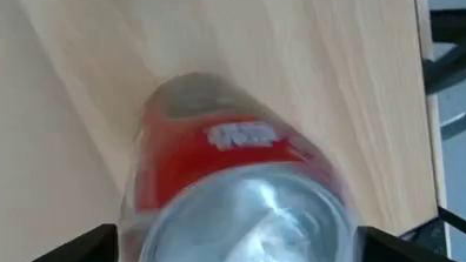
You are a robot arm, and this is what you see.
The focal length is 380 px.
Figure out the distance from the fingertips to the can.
0.8 centimetres.

